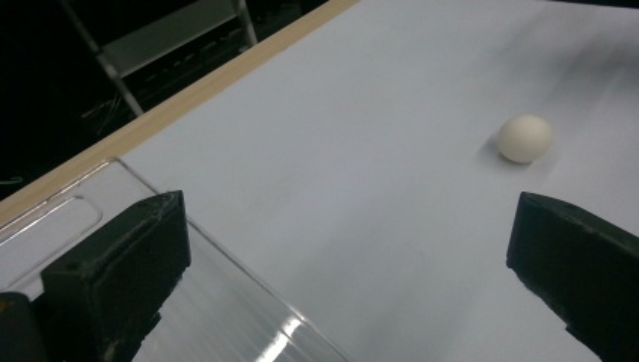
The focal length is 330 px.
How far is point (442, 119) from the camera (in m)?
0.344
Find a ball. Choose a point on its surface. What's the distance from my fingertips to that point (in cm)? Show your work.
Where the fingertips would meet: pixel (347, 202), depth ≈ 11.4 cm
Ball: pixel (525, 139), depth ≈ 26.3 cm
Forward = object depth - fingertip depth = 26.3 - 11.4 = 14.9 cm
Right of the fingertips ≈ 15.7 cm
Down from the fingertips ≈ -4.1 cm
Distance = √(forward² + right² + down²) = √(14.9² + 15.7² + (-4.1)²) = 22.0 cm
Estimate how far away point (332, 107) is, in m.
0.389
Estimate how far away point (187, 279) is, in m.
0.264
